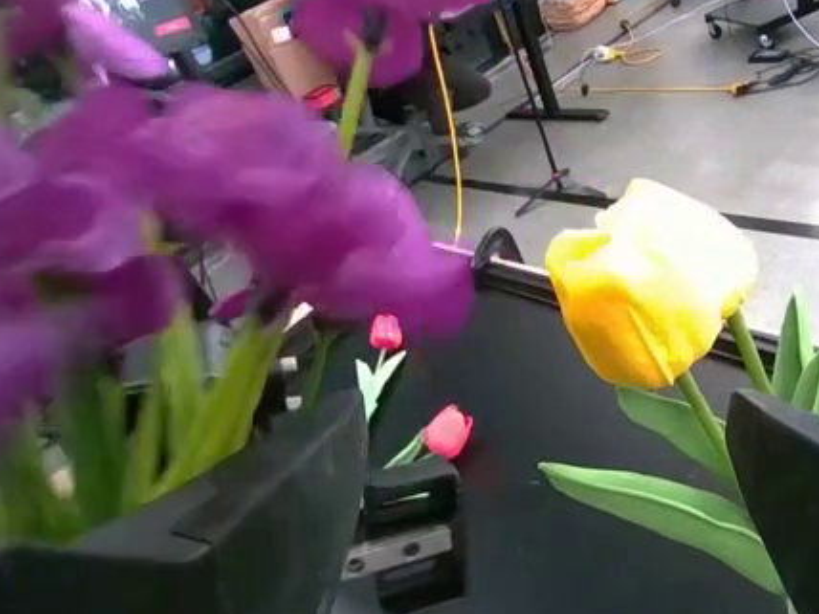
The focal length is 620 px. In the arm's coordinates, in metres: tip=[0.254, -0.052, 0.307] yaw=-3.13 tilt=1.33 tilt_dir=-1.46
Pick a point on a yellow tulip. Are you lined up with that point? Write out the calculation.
Yellow tulip: at (655, 280)
Spot straight below the gripper: below the picture
Offset right in the picture ≈ 0.023 m
Offset up in the picture ≈ 0.035 m
Picture right, in the arm's axes = (cos(yaw), sin(yaw)) = (cos(-3.13), sin(-3.13)) = (-1.000, -0.012)
Picture up, in the arm's axes = (-sin(yaw), cos(yaw)) = (0.012, -1.000)
Move = offset right * picture right + offset up * picture up = 0.023 * (-1.000, -0.012) + 0.035 * (0.012, -1.000) = (-0.023, -0.035) m
New position = tip + move = (0.254, -0.052) + (-0.023, -0.035) = (0.231, -0.087) m
Length of the move = sqrt((-0.023)^2 + (-0.035)^2) = 0.042 m
Lined up (within 0.02 m)? 0.042 >= 0.02, so no
